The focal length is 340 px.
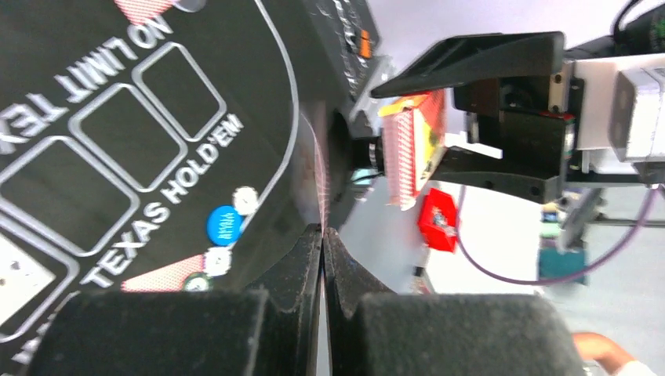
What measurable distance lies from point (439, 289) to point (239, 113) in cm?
87.5

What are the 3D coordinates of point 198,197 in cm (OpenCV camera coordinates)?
(-15.0, 0.8, 39.9)

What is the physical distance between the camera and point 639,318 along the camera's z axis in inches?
82.40

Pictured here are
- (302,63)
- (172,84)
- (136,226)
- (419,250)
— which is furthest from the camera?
(419,250)

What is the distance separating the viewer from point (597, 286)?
228.7cm

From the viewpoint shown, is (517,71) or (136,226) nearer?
(517,71)

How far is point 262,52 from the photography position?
0.48 m

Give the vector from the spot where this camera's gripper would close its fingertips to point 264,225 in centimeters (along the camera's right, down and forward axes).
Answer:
(-8.6, 3.1, 33.7)

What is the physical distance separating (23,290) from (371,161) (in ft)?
1.64

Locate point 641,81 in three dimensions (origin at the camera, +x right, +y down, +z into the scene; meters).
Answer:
(0.160, -0.056, 0.170)

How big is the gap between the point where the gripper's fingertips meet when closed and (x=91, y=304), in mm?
118

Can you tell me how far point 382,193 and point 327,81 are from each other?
298 millimetres

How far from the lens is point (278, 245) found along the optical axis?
0.51 metres

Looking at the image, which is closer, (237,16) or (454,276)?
(237,16)

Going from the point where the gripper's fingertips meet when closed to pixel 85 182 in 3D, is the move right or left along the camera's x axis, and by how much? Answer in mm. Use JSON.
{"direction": "left", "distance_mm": 216}

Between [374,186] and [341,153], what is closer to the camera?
[341,153]

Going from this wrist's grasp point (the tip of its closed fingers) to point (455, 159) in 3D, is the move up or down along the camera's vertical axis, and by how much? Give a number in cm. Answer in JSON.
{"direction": "up", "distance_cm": 4.4}

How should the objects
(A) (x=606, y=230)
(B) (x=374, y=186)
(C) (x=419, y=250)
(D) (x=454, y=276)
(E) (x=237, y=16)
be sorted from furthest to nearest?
(A) (x=606, y=230) → (D) (x=454, y=276) → (C) (x=419, y=250) → (B) (x=374, y=186) → (E) (x=237, y=16)

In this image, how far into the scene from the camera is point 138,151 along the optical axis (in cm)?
34.2

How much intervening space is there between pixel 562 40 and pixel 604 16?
554mm

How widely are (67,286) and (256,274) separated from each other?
227 millimetres

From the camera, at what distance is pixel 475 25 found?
674 mm

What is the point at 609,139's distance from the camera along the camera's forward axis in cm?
20.5

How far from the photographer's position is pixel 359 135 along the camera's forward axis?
27.39 inches

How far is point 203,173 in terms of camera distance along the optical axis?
0.40 meters

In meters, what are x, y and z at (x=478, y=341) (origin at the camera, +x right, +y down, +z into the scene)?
(0.014, 0.014, 0.031)

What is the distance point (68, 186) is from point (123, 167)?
1.95 inches
